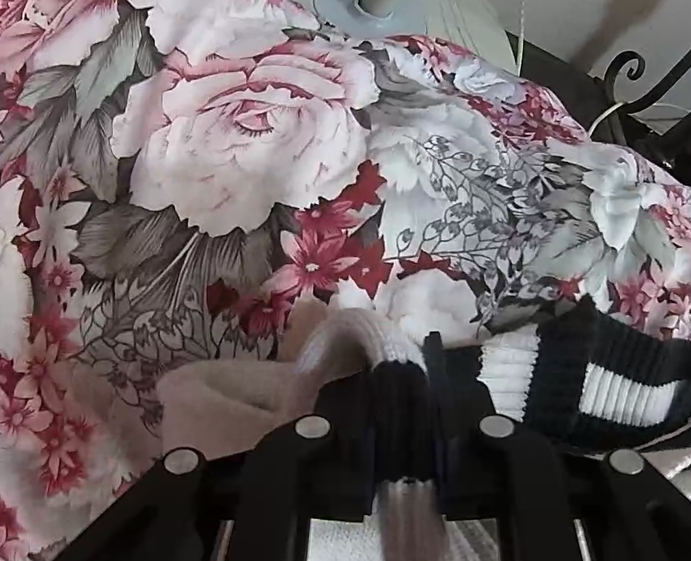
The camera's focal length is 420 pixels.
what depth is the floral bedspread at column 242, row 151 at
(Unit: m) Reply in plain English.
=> I'd estimate 0.138 m.
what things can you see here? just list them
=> floral fabric, knit clothing, black gripper, curled black metal
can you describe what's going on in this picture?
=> a black gripper is reaching in from the bottom and seems to be pinching some knit fabric. the fabric lies on a big cloth covered in printed flowers. there's a bit of curled black metal and a pale wall behind it.
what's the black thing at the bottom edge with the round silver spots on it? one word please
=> gripper
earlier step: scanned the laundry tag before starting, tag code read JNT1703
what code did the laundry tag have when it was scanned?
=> the laundry tag code was JNT1703.
